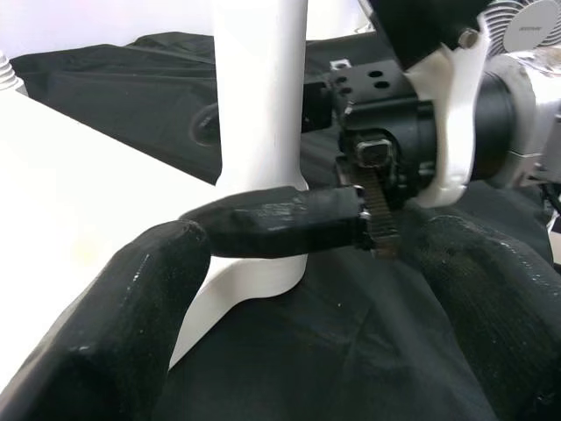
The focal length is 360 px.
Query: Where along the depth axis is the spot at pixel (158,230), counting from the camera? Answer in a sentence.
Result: The camera is separated from the spot at pixel (158,230) by 8.4 cm.
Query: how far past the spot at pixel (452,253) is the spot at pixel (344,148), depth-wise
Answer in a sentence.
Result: The additional distance from the camera to the spot at pixel (344,148), beyond the spot at pixel (452,253), is 6.6 cm.
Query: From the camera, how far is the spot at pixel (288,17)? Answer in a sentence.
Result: The distance between the lens and the spot at pixel (288,17) is 13.9 cm.
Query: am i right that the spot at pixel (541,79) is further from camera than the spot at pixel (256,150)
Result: no
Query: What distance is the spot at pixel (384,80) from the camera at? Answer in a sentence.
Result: The picture puts the spot at pixel (384,80) at a depth of 13.5 cm.
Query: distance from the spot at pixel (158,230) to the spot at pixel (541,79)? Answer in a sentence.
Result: From the spot at pixel (158,230) to the spot at pixel (541,79) it is 14.5 cm.
